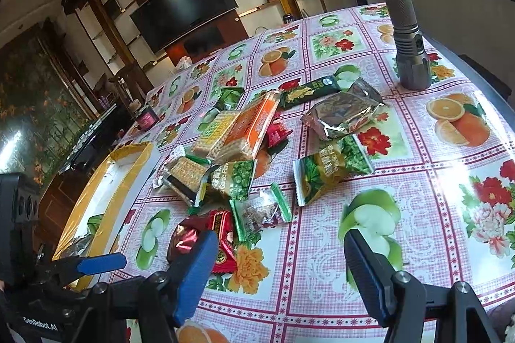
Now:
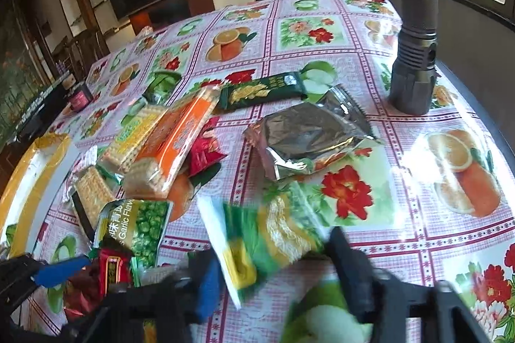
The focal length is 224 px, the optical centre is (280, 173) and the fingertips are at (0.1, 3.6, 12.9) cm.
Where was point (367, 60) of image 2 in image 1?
[382, 58]
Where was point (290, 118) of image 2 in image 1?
[330, 103]
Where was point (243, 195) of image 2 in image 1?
[306, 154]
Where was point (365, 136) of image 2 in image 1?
[378, 104]
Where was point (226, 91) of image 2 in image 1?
[282, 96]
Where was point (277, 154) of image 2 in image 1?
[325, 122]
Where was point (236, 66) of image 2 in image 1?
[285, 77]
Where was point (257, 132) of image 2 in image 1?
[310, 116]
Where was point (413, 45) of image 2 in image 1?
[404, 39]
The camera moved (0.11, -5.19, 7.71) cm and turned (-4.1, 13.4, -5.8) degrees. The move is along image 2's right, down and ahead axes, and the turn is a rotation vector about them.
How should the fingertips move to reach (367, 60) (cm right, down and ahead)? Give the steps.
In image 1: (382, 58)
Lens distortion: too large to triangulate
Depth by eye ≈ 23.5 cm
Right of the camera ≈ 10.7 cm
Down from the camera ≈ -13.8 cm
Offset = (right, down, depth) - fingertips = (10.7, -13.8, 23.5) - (0.1, 3.6, 12.9) = (10.6, -17.4, 10.6) cm
If I closed now, would that point be between the fingertips? no
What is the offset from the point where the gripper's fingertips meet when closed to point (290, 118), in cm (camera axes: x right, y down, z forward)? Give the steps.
In image 1: (330, 103)
Lens distortion: too large to triangulate
Depth by eye ≈ 16.2 cm
Right of the camera = (x - centre x) · depth / focal length = (290 - 280) · 16.2 / 224 = 0.7 cm
Down from the camera = (y - centre y) · depth / focal length = (118 - 173) · 16.2 / 224 = -4.0 cm
Offset = (right, down, depth) - fingertips = (0.7, -4.0, 16.2) - (0.1, 3.6, 12.9) = (0.6, -7.6, 3.3) cm
If I closed now, would that point be between the fingertips? no
